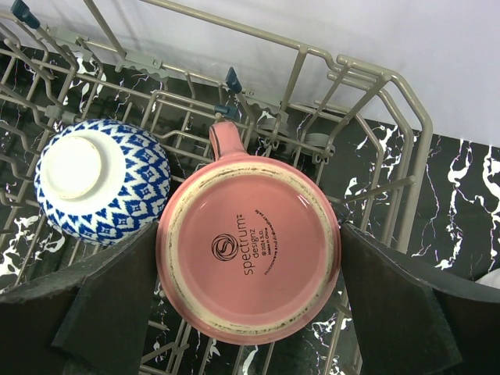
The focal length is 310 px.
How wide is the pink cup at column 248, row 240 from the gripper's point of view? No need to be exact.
8cm

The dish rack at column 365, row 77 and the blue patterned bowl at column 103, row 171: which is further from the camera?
The blue patterned bowl

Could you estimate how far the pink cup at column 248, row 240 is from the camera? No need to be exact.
14cm

